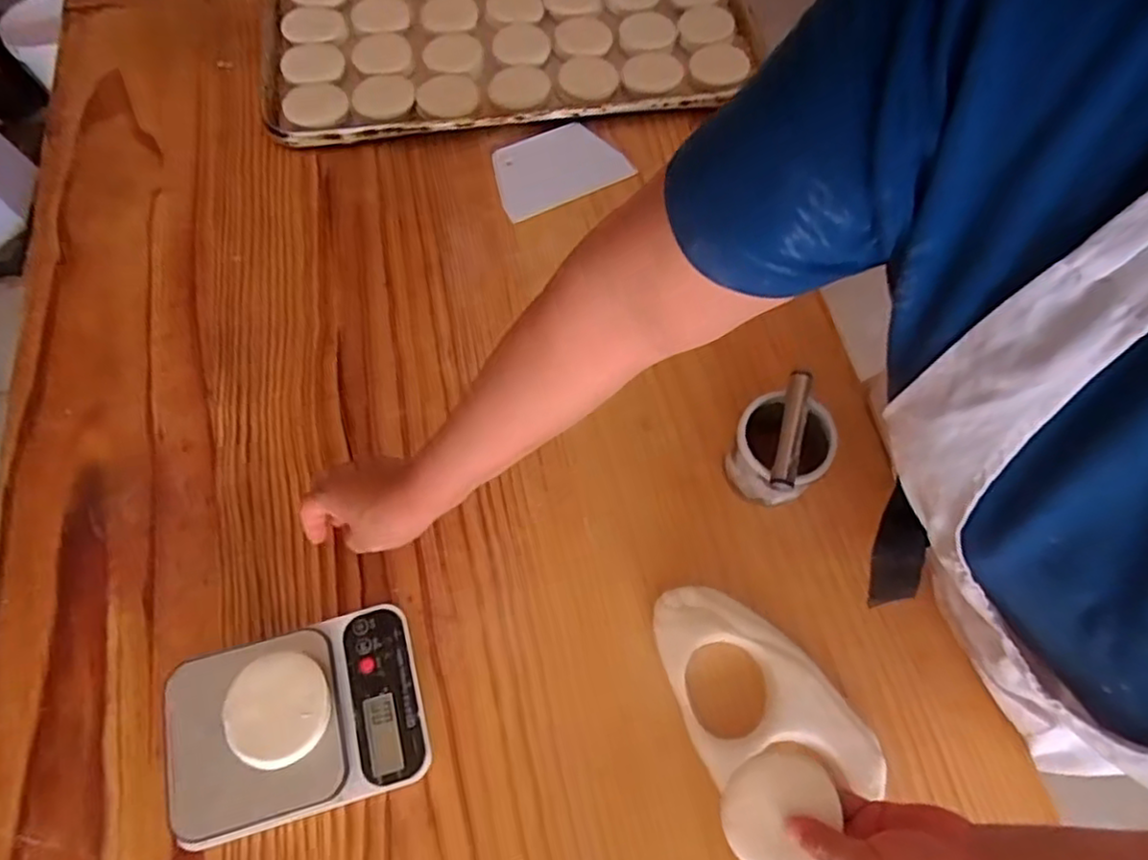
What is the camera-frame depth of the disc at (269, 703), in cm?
50.9
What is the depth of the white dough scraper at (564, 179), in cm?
80.4
